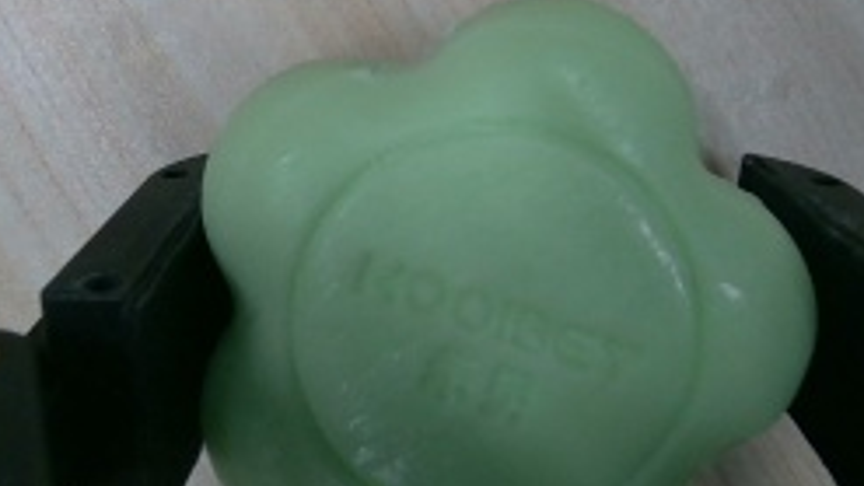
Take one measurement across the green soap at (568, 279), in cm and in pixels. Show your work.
True size: about 5.4 cm
Edges: (229, 279), (806, 279)
Size in the image = 806 - 229 = 577 px
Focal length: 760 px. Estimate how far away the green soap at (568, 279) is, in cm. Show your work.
Distance from the camera = focal length * true size / size in the image = 760 * 5.4 / 577 = 7.1 cm
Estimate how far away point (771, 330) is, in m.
0.067
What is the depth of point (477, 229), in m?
0.065
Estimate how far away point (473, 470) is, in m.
0.066
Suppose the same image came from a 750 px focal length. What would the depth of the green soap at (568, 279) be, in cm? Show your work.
Distance from the camera = focal length * true size / size in the image = 750 * 5.4 / 577 = 7.0 cm
